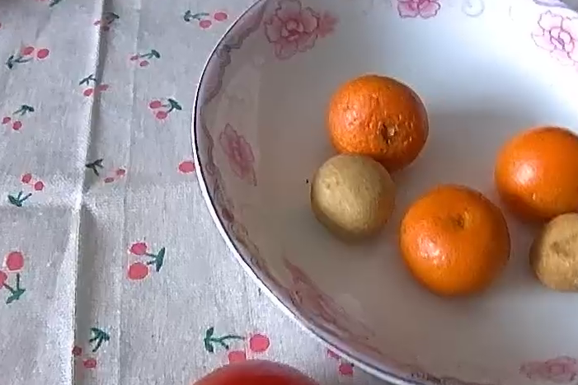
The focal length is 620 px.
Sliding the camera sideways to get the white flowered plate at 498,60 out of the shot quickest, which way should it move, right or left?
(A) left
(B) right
A
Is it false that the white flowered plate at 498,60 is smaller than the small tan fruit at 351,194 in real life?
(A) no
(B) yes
B
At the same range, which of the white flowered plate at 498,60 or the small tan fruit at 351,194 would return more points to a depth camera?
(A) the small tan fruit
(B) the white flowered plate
B
